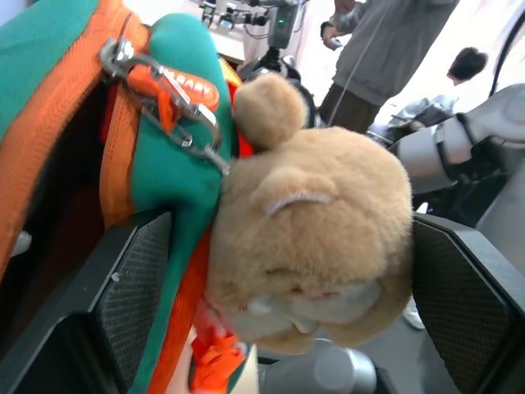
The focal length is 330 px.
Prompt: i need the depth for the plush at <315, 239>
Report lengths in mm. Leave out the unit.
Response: 85

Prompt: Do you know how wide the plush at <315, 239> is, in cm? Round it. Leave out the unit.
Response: 5

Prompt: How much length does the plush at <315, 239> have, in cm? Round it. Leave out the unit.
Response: 8

